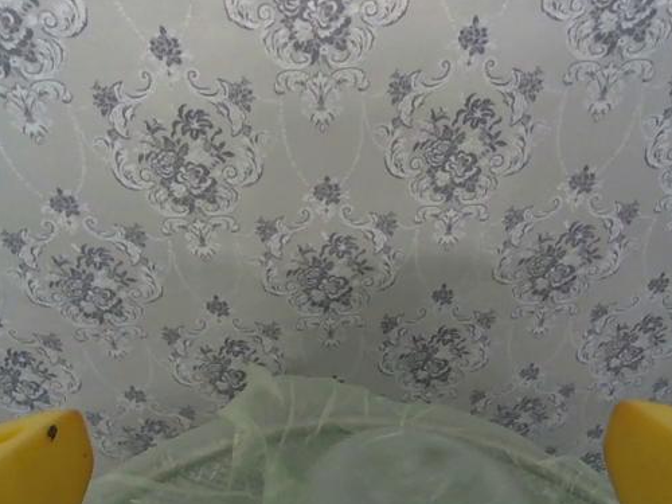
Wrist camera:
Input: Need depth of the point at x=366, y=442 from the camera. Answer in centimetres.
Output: I'd estimate 19.9 centimetres.
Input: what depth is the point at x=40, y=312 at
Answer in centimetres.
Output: 26.7 centimetres.
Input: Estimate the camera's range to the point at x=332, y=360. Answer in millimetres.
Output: About 298 millimetres.
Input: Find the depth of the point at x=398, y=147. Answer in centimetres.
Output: Close to 22.2 centimetres.
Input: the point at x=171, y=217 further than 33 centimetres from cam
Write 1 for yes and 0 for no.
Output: 0
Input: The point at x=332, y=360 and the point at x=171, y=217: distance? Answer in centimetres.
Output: Somewhere around 12.2 centimetres.
